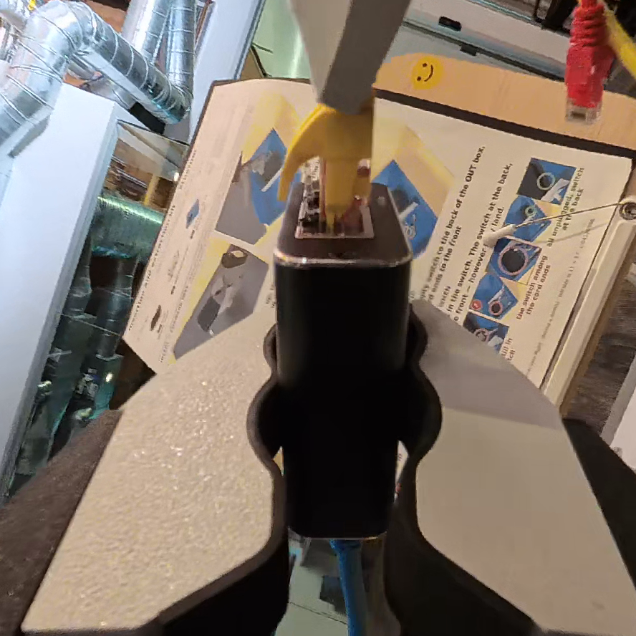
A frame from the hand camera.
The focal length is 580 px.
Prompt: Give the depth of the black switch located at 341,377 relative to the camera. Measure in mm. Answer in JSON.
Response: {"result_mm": 96}

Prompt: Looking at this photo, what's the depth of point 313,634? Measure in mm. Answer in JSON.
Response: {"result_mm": 4711}

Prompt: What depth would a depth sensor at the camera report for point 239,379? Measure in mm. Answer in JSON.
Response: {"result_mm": 101}

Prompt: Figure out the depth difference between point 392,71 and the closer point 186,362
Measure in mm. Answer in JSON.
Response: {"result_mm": 347}

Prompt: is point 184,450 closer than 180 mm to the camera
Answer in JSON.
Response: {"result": true}

